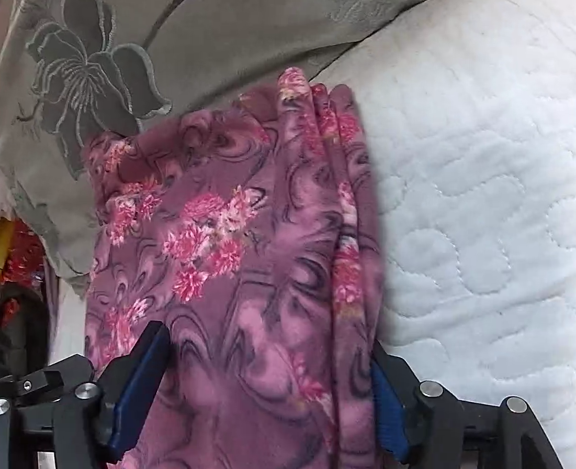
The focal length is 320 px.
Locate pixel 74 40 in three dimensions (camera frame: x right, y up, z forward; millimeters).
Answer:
(-153, 147, 167)

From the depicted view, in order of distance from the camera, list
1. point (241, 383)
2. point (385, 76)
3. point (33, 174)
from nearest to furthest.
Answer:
point (241, 383)
point (385, 76)
point (33, 174)

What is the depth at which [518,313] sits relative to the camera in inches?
3.03

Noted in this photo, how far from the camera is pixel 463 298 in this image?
92 mm

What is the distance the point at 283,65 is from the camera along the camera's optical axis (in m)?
0.17

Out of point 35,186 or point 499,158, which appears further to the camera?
point 35,186

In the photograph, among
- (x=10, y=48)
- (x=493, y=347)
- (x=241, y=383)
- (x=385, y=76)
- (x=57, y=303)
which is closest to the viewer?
(x=493, y=347)

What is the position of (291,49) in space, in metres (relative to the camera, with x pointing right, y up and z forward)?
(0.005, 0.108, 0.167)

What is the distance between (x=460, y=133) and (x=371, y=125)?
46mm

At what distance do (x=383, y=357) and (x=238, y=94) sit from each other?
0.17 m

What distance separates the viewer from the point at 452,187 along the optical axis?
0.348 feet

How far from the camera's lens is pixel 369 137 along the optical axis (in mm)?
142

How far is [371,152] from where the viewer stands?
13.9 centimetres

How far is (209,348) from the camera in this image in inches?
4.71

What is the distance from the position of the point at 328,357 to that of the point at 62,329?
2.114 feet

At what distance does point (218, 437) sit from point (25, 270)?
996mm

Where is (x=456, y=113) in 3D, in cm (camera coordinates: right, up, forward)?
(7.0, 4.9, 11.2)

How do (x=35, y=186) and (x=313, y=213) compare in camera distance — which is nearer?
(x=313, y=213)

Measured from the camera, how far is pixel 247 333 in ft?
0.36

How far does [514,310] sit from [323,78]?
0.527 feet

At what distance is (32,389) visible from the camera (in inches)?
4.49

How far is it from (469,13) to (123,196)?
24.8cm

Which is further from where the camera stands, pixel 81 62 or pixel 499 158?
pixel 81 62
